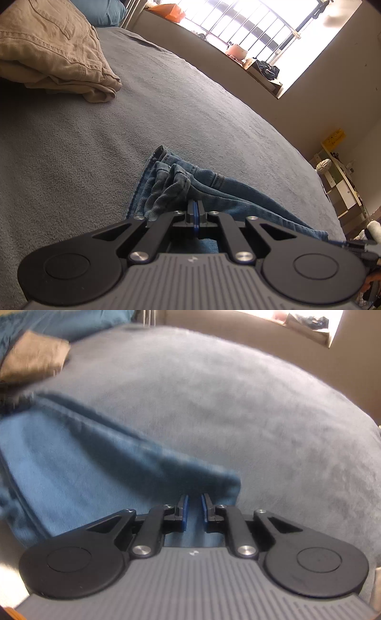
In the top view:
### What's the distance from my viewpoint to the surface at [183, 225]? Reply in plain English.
I'd say 9.5 centimeters.

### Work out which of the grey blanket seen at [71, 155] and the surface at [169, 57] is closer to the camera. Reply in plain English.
the grey blanket seen at [71, 155]

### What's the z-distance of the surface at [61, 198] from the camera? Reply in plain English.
Looks like 11.5 centimeters.

